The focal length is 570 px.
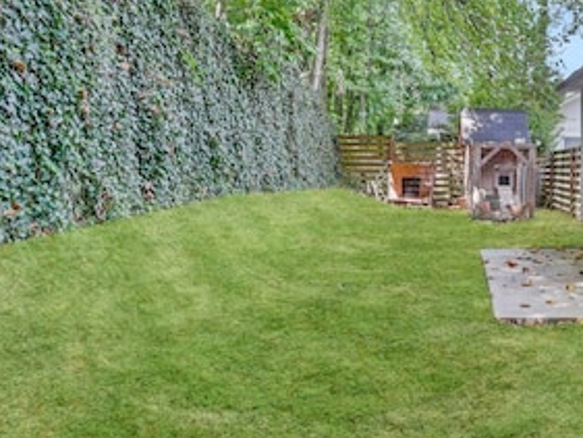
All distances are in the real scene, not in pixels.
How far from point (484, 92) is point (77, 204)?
25.5ft

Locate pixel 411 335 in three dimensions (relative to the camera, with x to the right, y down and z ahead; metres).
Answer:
(0.81, 0.76, 3.75)

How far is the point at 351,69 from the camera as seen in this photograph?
60.4 feet

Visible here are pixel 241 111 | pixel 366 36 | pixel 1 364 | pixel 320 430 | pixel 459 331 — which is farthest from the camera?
pixel 366 36

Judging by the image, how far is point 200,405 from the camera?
299 centimetres

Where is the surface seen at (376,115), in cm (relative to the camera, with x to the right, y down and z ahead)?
(318, -380, 2050)

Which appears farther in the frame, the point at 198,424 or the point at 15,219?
the point at 15,219

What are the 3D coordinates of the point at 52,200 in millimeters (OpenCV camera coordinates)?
(-1572, -152, 4443)

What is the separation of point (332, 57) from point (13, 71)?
1463cm

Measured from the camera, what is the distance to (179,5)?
6627 millimetres

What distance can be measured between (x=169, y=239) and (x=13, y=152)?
148cm

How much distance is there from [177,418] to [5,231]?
1.89m

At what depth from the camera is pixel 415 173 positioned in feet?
48.0

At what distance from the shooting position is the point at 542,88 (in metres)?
9.62

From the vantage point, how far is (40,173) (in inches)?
169

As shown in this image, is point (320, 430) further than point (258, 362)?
No

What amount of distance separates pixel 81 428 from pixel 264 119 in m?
7.13

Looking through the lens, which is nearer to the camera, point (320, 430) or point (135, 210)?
point (320, 430)

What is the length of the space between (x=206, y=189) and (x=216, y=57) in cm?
174

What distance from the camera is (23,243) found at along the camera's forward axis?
4.12 meters

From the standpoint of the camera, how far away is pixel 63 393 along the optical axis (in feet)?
10.00

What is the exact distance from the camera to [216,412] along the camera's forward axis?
9.56 feet

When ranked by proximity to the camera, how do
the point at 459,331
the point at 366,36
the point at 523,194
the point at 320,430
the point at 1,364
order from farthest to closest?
1. the point at 366,36
2. the point at 523,194
3. the point at 459,331
4. the point at 1,364
5. the point at 320,430
